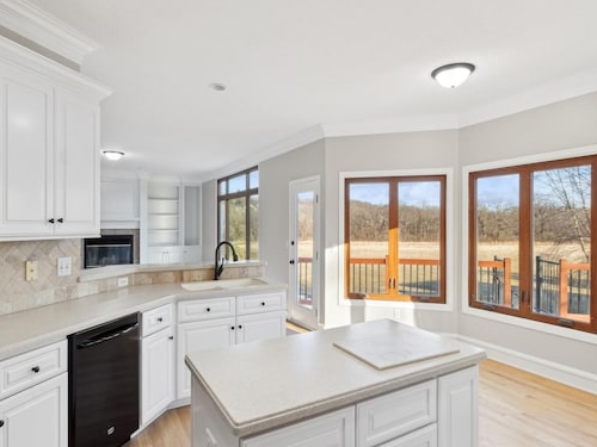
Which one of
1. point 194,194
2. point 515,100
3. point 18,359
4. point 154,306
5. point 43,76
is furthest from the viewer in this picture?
point 194,194

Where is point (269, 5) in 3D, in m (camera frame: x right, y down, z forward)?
(-0.17, -1.30, 2.16)

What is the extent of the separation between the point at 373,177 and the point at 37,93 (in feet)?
11.2

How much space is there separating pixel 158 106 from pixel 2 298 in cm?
252

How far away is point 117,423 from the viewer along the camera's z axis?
2.11m

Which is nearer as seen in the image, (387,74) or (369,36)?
(369,36)

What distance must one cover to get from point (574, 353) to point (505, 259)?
1.04 metres

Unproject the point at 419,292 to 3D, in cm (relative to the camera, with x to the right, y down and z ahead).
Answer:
(149, 86, 430)

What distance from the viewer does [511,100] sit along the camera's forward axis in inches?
143

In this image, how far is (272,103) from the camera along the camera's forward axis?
3.80 meters

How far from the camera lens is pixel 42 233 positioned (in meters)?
2.04

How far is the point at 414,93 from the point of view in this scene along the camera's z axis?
357 centimetres

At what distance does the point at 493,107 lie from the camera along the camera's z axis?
3808mm

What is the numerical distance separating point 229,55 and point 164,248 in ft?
21.8

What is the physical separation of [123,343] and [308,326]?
3.04 meters

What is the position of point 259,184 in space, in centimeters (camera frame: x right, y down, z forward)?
(-68, -68, 625)

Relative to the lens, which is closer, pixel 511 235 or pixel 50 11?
pixel 50 11

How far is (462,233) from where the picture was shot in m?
4.09

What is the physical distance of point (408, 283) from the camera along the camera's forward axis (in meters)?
4.34

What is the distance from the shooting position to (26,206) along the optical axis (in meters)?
1.96

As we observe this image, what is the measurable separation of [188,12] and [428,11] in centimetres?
148

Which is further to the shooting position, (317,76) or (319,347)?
(317,76)

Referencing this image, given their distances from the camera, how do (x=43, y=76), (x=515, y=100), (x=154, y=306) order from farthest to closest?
(x=515, y=100) → (x=154, y=306) → (x=43, y=76)
